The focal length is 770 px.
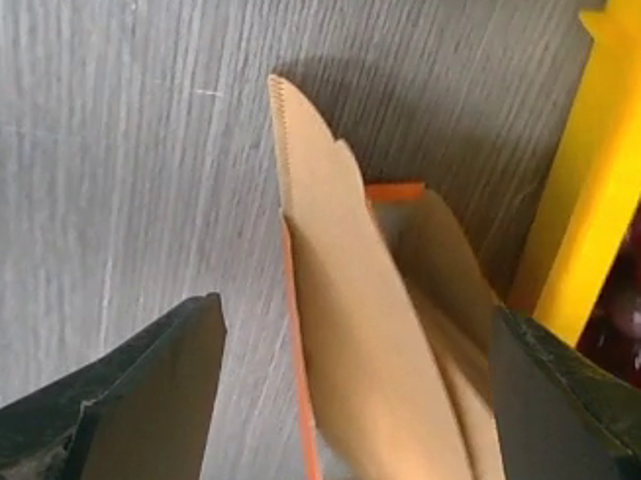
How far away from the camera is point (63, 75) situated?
23.3 cm

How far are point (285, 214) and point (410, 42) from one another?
0.073 metres

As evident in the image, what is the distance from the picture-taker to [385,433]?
0.242 m

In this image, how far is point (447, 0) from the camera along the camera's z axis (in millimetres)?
222

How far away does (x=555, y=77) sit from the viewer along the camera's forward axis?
24.0 cm

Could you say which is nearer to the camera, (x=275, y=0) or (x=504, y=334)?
(x=504, y=334)

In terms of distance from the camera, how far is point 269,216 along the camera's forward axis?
27.4 cm

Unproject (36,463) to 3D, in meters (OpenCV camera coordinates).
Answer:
(-0.026, 0.020, 0.071)

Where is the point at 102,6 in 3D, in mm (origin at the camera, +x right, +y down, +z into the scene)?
(-61, -66, 219)

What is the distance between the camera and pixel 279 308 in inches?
12.07

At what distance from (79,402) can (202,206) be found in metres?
0.180

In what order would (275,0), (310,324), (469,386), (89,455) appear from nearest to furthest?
(89,455)
(469,386)
(275,0)
(310,324)

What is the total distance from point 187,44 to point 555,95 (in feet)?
0.384

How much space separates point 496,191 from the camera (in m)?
0.271

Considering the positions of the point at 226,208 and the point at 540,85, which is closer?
the point at 540,85

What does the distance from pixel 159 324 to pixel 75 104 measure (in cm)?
13.4

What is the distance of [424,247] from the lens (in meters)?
0.253

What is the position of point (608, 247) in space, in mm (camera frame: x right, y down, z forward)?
(77, 2, 200)

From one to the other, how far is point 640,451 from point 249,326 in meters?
0.247

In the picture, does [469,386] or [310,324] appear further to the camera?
[310,324]

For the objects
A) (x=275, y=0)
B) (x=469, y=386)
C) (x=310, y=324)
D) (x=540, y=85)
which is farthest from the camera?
(x=310, y=324)

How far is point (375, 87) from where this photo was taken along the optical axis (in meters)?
0.240
